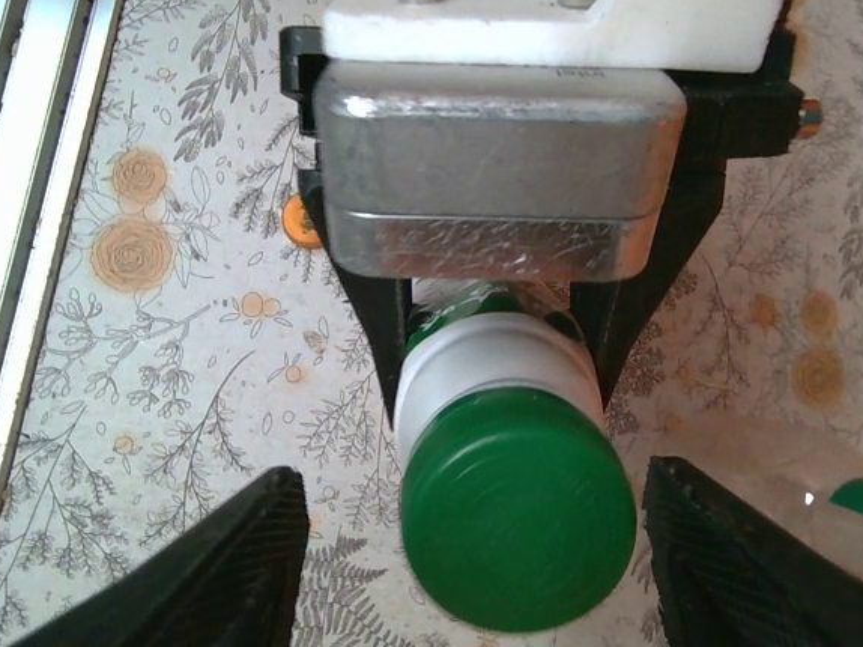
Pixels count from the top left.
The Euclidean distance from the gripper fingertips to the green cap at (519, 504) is 8 millimeters.
